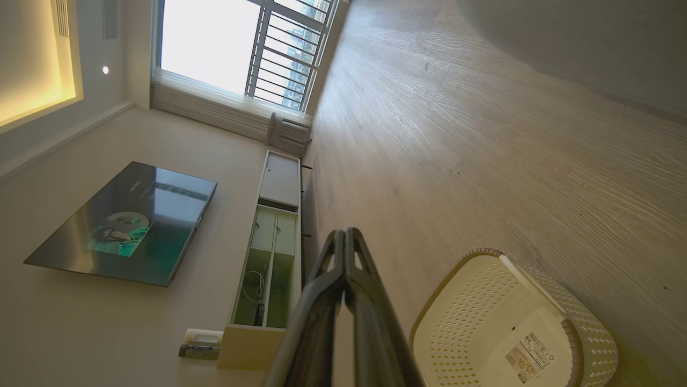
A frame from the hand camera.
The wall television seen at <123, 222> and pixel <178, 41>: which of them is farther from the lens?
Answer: Pixel <178, 41>
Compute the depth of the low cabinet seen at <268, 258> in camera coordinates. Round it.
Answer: 169 cm
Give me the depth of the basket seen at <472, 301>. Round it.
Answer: 47 cm
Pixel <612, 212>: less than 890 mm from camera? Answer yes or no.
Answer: Yes
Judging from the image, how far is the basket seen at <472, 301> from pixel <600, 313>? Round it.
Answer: 18 cm
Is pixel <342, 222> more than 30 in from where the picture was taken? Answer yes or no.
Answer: Yes
